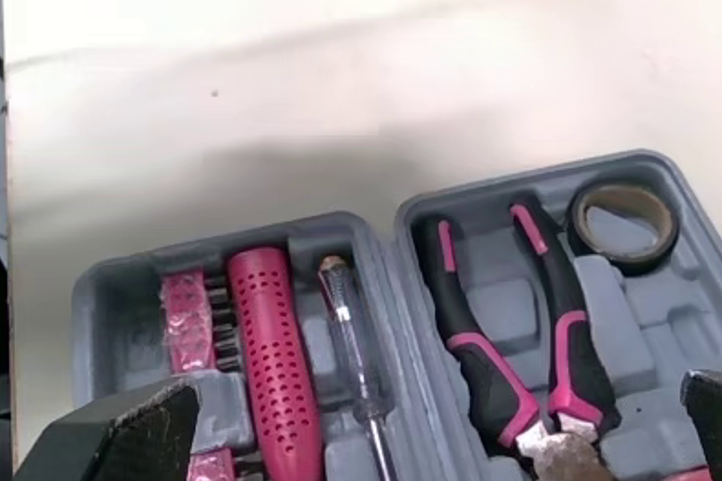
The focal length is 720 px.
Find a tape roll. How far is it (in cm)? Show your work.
Pixel: (620, 198)
Endpoints: (573, 203), (671, 247)
Apparent size = √((671 − 573)² + (247 − 203)²) = 107 px
Real size ≈ 4.2 cm
Depth = focal length × real size ÷ apparent size = 720 × 4.2 ÷ 107 = 28.3 cm
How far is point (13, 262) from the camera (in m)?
0.30
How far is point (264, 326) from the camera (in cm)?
26.4
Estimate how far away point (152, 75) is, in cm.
35.5
